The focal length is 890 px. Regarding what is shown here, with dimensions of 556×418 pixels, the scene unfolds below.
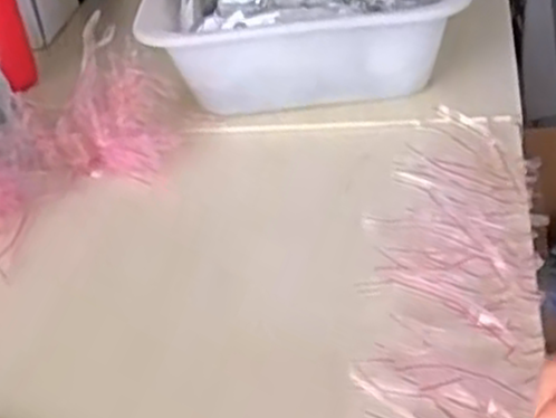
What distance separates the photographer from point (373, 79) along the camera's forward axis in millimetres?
662

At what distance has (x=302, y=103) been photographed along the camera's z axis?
2.210ft

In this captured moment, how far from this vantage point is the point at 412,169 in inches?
22.69

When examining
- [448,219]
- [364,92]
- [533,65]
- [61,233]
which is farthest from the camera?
[533,65]

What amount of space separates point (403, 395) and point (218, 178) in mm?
255

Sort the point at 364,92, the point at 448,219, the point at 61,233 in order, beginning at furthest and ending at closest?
the point at 364,92 > the point at 61,233 > the point at 448,219

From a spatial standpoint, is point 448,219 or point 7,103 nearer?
point 448,219

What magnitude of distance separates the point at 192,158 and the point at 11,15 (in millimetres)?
239

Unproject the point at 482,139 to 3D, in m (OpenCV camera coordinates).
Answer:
(0.141, -0.048, 0.599)

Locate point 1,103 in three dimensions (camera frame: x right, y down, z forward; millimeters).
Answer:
(-187, -72, 624)

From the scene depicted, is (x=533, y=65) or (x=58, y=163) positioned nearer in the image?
(x=58, y=163)

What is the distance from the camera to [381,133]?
640mm

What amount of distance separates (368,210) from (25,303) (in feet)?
0.701

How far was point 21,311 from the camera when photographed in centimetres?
52.9

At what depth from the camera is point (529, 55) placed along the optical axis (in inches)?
69.41

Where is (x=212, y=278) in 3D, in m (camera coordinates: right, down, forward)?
(-0.040, 0.043, 0.547)

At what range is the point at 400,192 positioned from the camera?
1.822 feet

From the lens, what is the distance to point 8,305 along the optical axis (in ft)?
1.749

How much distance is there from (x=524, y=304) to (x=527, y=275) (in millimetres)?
25

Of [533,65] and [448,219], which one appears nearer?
[448,219]

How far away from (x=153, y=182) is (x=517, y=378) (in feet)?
1.006

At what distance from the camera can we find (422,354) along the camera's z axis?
16.97 inches

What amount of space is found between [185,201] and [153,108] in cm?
9.5
